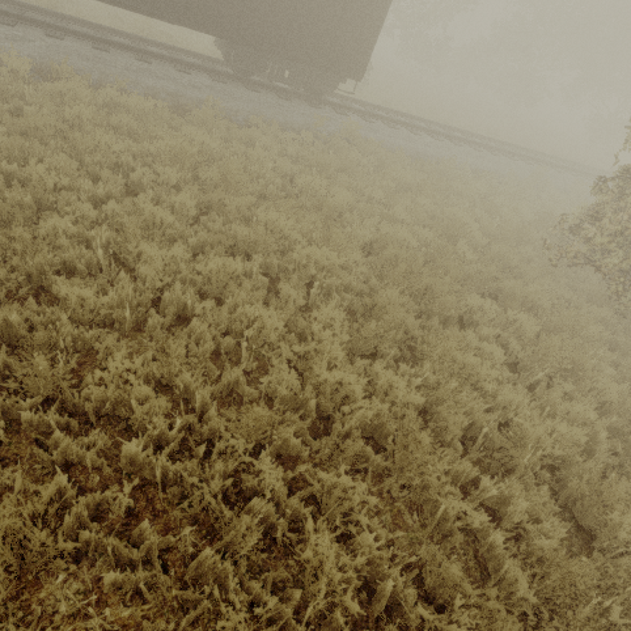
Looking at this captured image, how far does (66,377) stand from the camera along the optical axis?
12.7 feet

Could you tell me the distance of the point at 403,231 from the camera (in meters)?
8.22

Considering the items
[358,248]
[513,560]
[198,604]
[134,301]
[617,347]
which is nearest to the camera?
[198,604]

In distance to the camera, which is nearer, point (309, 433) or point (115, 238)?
point (309, 433)

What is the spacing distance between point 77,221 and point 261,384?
359 cm

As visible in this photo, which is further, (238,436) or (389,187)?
(389,187)

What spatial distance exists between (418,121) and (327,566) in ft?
58.2

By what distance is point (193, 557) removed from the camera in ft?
10.5

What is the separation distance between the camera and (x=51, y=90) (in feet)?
26.6

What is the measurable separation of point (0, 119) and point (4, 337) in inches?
195

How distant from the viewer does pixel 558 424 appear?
5454mm

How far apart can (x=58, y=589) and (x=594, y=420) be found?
6.53 metres

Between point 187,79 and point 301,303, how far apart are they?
9013 mm

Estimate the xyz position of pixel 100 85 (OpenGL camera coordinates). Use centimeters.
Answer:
(-503, 535, -939)

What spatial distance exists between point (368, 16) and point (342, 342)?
10.7 metres

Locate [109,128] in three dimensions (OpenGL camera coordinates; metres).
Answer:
(-4.18, 3.77, -8.17)

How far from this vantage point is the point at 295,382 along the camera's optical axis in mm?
4359

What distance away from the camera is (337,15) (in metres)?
11.3

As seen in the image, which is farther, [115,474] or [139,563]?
[115,474]

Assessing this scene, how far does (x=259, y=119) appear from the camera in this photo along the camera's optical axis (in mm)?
11217

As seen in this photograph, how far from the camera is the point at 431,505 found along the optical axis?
421 centimetres

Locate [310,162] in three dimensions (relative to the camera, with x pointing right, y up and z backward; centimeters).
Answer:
(-14, 358, -985)

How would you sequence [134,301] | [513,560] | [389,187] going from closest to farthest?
[513,560] < [134,301] < [389,187]
